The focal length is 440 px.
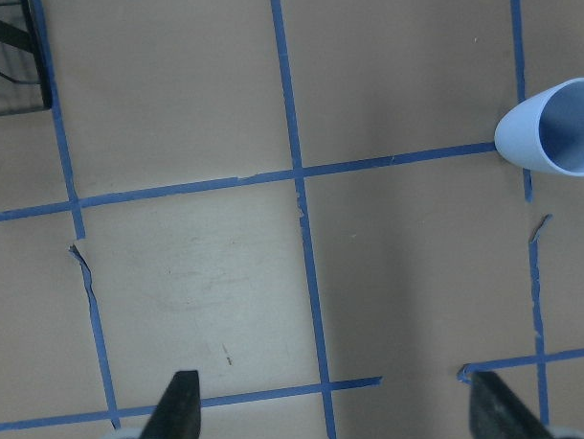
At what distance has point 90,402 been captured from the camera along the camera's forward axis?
50.1 centimetres

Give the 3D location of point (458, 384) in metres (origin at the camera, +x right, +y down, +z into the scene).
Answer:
(0.185, 0.185, 0.491)

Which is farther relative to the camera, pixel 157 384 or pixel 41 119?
pixel 157 384

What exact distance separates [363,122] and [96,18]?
293 millimetres

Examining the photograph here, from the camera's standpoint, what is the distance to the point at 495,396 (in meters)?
0.127

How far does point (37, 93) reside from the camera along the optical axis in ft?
1.508

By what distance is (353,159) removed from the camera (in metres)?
0.466

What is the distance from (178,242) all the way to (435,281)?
0.922 ft

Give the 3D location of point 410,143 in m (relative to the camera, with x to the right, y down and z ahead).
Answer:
(0.124, -0.080, 0.463)

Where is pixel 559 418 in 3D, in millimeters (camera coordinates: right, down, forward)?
(303, 225, 493)

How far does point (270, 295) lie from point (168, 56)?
0.273m

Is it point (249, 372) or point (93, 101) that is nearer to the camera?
point (93, 101)

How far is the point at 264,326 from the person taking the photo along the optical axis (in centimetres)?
48.8

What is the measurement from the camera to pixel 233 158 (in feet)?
1.536

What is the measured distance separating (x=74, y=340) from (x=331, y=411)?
29.7 cm

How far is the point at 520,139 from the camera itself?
0.389 meters

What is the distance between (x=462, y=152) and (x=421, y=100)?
0.070 m

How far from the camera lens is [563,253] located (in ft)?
1.552

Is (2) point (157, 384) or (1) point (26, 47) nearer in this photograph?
(1) point (26, 47)

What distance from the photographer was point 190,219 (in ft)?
1.562

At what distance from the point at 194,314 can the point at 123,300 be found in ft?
0.262
